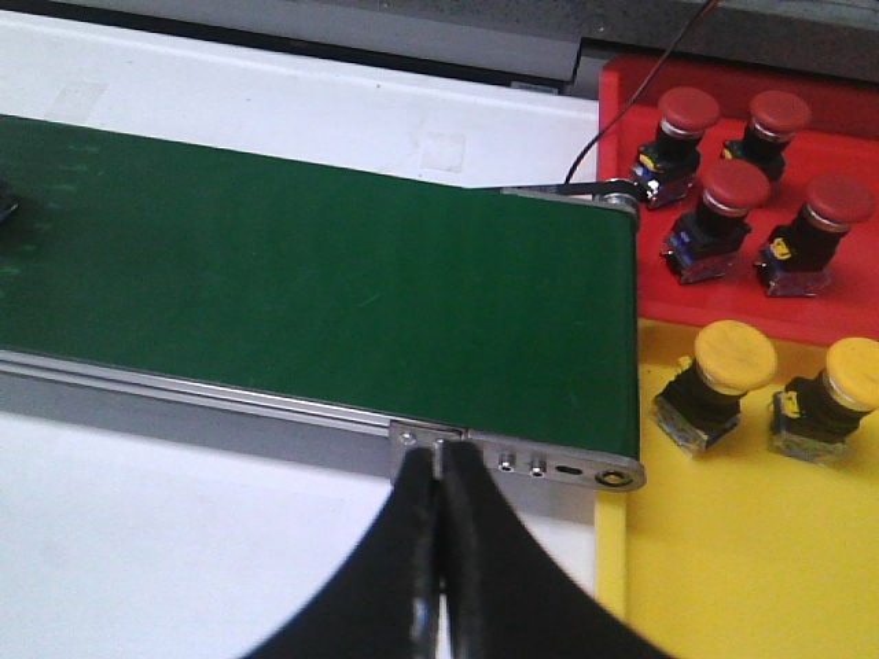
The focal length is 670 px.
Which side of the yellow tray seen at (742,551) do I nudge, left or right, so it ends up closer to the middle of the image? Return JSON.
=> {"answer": "right"}
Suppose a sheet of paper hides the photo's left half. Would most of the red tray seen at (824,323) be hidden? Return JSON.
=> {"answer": "no"}
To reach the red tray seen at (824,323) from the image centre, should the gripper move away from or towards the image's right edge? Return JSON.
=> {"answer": "towards"}
